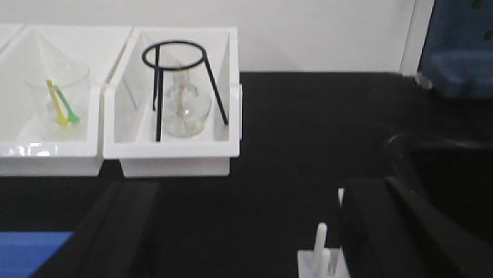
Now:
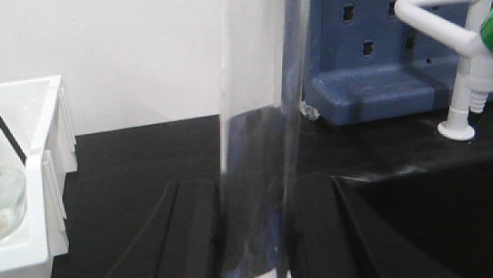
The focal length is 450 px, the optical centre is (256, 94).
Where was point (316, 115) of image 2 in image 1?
[430, 86]
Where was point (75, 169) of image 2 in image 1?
hidden
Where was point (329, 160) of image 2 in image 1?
[436, 126]
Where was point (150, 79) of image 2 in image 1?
[296, 37]
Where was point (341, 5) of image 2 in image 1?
out of view
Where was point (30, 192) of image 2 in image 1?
[231, 111]
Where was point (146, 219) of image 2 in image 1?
[290, 143]
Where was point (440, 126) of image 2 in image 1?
out of view
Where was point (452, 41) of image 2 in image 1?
out of view
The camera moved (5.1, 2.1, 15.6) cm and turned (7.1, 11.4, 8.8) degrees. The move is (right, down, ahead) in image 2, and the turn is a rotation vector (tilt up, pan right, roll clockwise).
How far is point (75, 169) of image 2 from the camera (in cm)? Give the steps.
Match in image 1: hidden, so can't triangulate
Depth ≈ 53.4 cm
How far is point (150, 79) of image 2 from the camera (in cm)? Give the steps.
Match in image 1: (296, 37)
Lens distortion: small
Corrected for the turn = (296, 37) rotated by (-7.1, -11.4, -8.8) degrees = (202, 94)
Disparity in x = 202 - 150 = 52 px
Pixels from centre = 202 - 256 = -54 px
Depth = (focal length × move right - pixels from centre × move ahead) / disparity = (450 × 5.1 - (-54) × 15.6) / 52 = (2295 - (-842.4)) / 52 = 3137.4 / 52 = 60.3 cm
